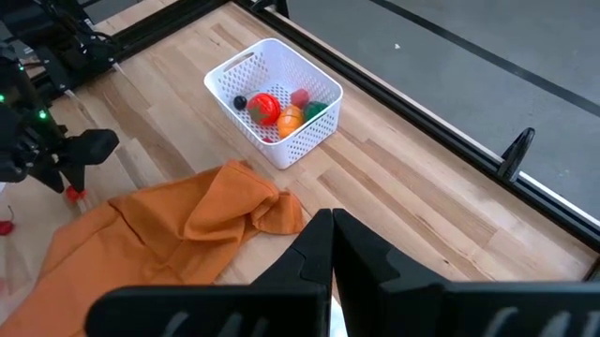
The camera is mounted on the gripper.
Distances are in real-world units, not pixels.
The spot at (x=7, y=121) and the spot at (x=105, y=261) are 0.203 m apart.
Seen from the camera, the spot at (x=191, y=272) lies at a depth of 0.399 m.
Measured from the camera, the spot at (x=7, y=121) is 0.343 m away.
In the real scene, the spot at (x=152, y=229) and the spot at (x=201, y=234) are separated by 0.088 m, point to point.
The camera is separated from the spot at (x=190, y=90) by 0.596 m.
